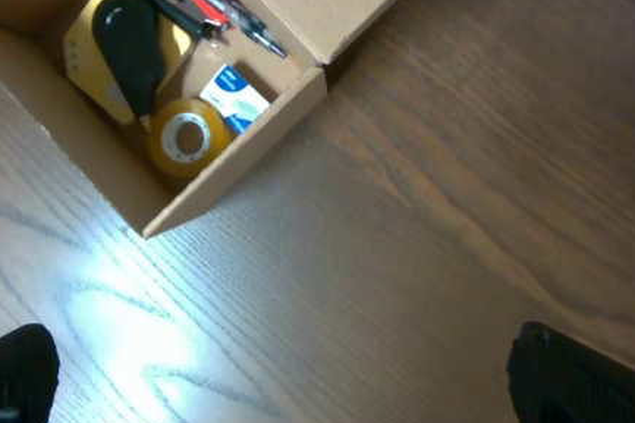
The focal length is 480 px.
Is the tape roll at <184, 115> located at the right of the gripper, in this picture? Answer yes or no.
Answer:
no
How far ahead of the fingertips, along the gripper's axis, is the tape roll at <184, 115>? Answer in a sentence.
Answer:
The approach depth from the fingertips to the tape roll at <184, 115> is about 0.249 m.
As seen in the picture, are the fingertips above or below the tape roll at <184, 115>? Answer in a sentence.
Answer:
The fingertips appear below the tape roll at <184, 115> in the picture.
